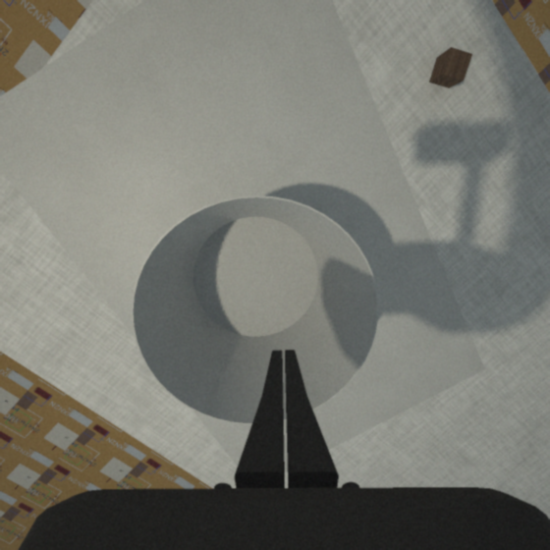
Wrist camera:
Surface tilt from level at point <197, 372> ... 80 degrees
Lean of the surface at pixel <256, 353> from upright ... 12 degrees
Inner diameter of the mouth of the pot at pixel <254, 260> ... 19.6 centimetres
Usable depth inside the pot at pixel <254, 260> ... 12.3 centimetres
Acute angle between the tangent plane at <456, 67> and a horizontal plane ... 0 degrees
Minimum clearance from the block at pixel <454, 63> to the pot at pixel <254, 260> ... 20.0 centimetres
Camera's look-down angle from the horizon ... 74 degrees
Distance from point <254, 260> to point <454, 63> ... 28.3 centimetres
